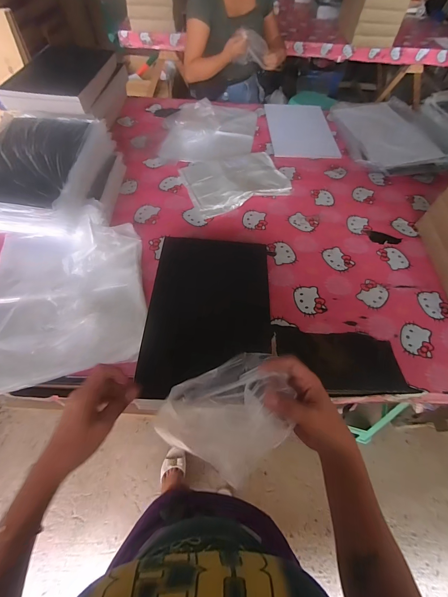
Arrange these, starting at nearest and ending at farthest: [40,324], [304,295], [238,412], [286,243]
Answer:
1. [238,412]
2. [40,324]
3. [304,295]
4. [286,243]

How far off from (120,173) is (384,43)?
2.16 meters

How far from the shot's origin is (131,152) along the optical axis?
41.44 inches

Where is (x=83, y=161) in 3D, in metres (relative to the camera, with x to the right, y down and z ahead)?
(-0.390, -0.386, 0.804)

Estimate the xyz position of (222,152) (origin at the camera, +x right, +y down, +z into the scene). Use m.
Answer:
(-0.006, -0.542, 1.039)

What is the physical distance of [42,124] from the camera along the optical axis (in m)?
0.87

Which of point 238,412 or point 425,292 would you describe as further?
point 425,292

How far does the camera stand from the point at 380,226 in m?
0.89

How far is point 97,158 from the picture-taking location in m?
0.85

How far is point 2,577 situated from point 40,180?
2.512ft

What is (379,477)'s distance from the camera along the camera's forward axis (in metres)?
1.43

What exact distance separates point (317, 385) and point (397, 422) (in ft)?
4.48

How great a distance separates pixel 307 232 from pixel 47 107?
0.95 meters

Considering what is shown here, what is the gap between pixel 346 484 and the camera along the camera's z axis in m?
0.39

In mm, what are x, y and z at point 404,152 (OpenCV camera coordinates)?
(677, -553, 1042)

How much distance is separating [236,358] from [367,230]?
67.3cm

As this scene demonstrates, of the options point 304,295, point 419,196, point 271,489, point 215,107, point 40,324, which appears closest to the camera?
point 40,324

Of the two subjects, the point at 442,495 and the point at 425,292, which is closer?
the point at 425,292

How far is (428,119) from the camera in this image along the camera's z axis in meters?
1.07

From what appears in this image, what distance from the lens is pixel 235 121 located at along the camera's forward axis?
117.2cm

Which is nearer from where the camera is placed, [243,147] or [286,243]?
[286,243]

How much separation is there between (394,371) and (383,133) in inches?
37.65

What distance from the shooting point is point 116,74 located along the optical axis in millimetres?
1164
